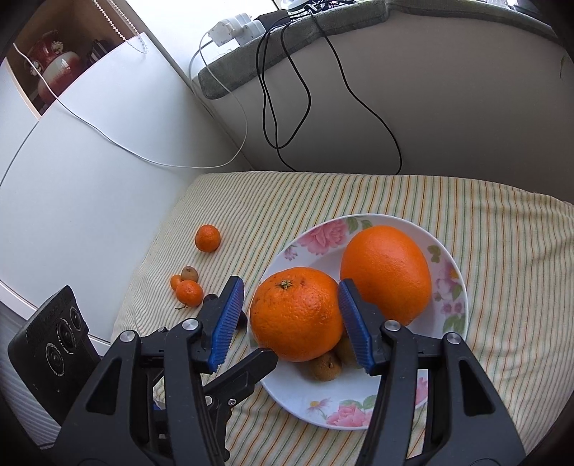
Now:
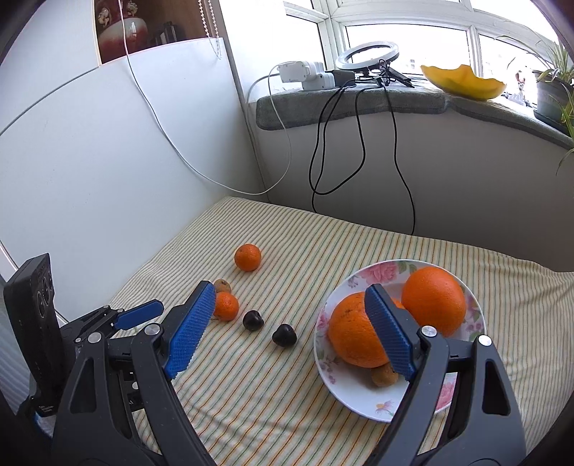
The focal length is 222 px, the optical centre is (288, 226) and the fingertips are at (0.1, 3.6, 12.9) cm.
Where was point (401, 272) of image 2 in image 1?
[352, 231]
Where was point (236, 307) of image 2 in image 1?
[198, 293]
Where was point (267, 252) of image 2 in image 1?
[226, 228]
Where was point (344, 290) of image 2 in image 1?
[277, 265]
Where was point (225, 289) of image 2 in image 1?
[189, 276]
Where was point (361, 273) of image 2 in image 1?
[300, 240]
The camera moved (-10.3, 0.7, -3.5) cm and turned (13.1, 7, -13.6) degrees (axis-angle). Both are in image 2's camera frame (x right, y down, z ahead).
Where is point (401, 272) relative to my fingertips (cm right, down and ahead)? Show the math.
Same point in image 1: (352, 231)
Lens distortion: too large to triangulate
Depth by eye ≈ 22.5 cm
Right of the camera ≈ 12.9 cm
Down from the camera ≈ 5.2 cm
From the fingertips = (right, down, depth) − fingertips = (12.9, 5.2, 22.5) − (0.1, 3.6, 12.9) = (12.8, 1.6, 9.6) cm
Would the fingertips close on that exact spot? no
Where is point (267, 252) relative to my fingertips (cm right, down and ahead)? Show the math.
Same point in image 1: (226, 228)
Lens distortion: small
Corrected for the turn = (226, 228) rotated by (-13.1, -7, 13.6) degrees = (189, 261)
Parallax in x = 189 − 267 = -78 px
Pixels from centre = 189 − 288 = -99 px
Depth = (focal length × move right − pixels from centre × move ahead) / parallax = (222 × (-10.3) − (-99) × (-3.5)) / (-78) = (-2286.6 − 346.5) / (-78) = -2633.1 / (-78) = 33.8 cm
Right of the camera = (x − centre x) × depth / focal length = (267 − 288) × 33.8 / 222 = -3.2 cm
Down from the camera = (y − centre y) × depth / focal length = (252 − 226) × 33.8 / 222 = 4.0 cm
From the fingertips = (right, down, depth) − fingertips = (-3.2, 4.0, 33.8) − (0.1, 3.6, 12.9) = (-3.3, 0.4, 20.9) cm
Would the fingertips close on that exact spot? no
